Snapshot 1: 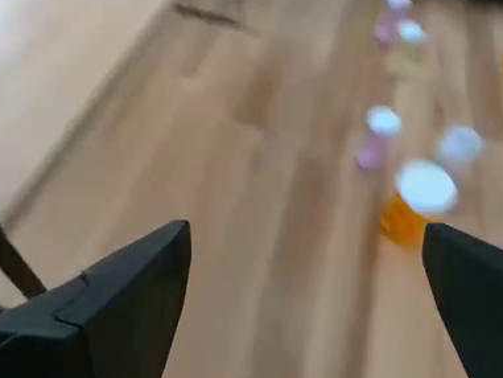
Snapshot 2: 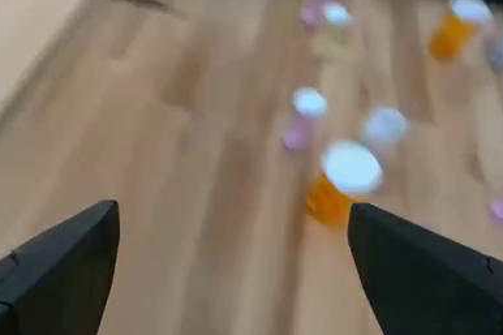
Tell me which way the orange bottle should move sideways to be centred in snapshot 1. left
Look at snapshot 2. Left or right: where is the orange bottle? right
